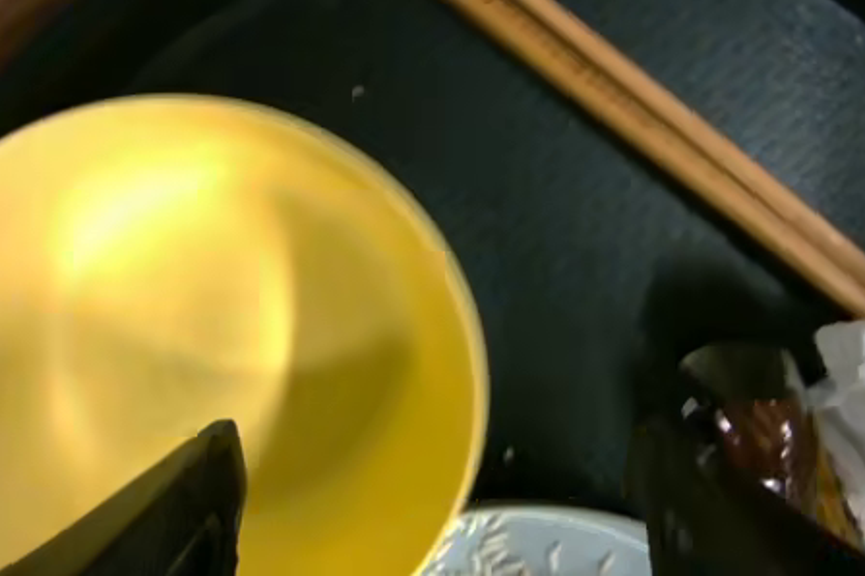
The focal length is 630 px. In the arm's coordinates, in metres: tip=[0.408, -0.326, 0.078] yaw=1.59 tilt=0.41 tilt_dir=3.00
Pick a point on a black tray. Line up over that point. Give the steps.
Black tray: at (835, 37)
Spot straight below the gripper: (427, 362)
Error right in the picture ~ 0.116 m
Error up in the picture ~ 0.086 m
Picture right, in the arm's axes = (cos(yaw), sin(yaw)) = (cos(1.59), sin(1.59)) = (-0.019, 1.000)
Picture up, in the arm's axes = (-sin(yaw), cos(yaw)) = (-1.000, -0.019)
Move = error right * picture right + error up * picture up = 0.116 * (-0.019, 1.000) + 0.086 * (-1.000, -0.019) = (-0.088, 0.114) m
Goal = tip + move = (0.408, -0.326) + (-0.088, 0.114) = (0.320, -0.212) m
Length of the move = sqrt((-0.088)**2 + 0.114**2) = 0.144 m
Lined up before the move (within 0.02 m)? 0.144 >= 0.02, so no
